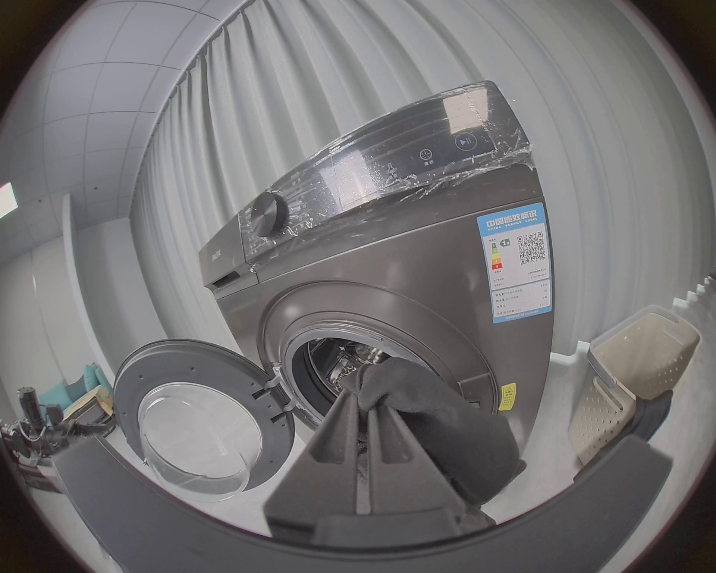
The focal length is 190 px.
[request] Which of pixel (x=521, y=404) or pixel (x=299, y=383) is the shorter distance from the camera? Tell me briefly.
[reply] It looks like pixel (x=521, y=404) is nearer.
[request] Which of pixel (x=407, y=240) or pixel (x=457, y=162) is the shorter distance from the camera? Tell me briefly.
[reply] It looks like pixel (x=457, y=162) is nearer.
[request] Which of the washing machine seen at (x=418, y=246) or pixel (x=243, y=429) is the shorter distance from the camera? Tell me briefly.
[reply] It looks like the washing machine seen at (x=418, y=246) is nearer.
[request] Which of pixel (x=474, y=363) or pixel (x=482, y=306) is the shorter distance from the camera? Tell me briefly.
[reply] It looks like pixel (x=482, y=306) is nearer.
[request] Kindly provide the distance between pixel (x=407, y=240) and the washing machine seen at (x=418, y=246). Tell me briefly.
[reply] 1.3cm or so.
[request] Report the point-to-point distance between pixel (x=521, y=404) and pixel (x=474, y=363). Tell me briefly.
[reply] Straight line: 10.8cm.
